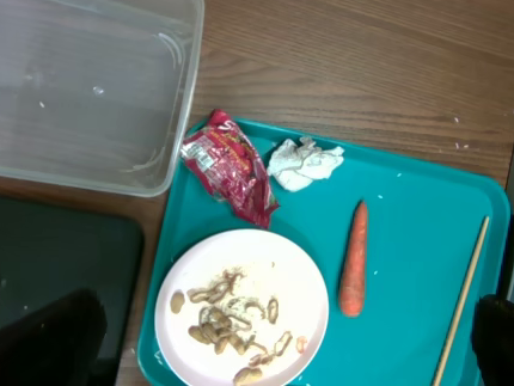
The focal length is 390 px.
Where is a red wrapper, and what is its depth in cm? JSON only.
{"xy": [220, 154], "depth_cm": 40.8}
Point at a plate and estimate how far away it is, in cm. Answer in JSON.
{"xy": [252, 252], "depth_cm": 42.8}
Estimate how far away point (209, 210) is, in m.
0.427
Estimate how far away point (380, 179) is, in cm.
46.8
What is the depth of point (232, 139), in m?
0.404
